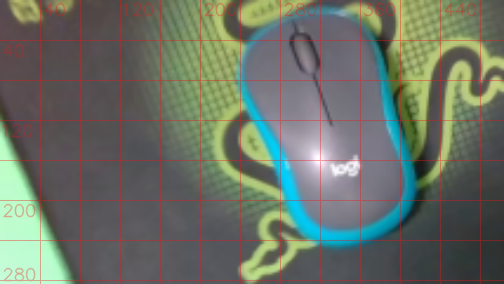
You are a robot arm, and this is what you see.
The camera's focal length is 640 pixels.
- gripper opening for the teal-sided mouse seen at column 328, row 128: 50 mm
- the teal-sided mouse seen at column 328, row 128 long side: 91 mm
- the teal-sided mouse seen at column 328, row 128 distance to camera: 237 mm
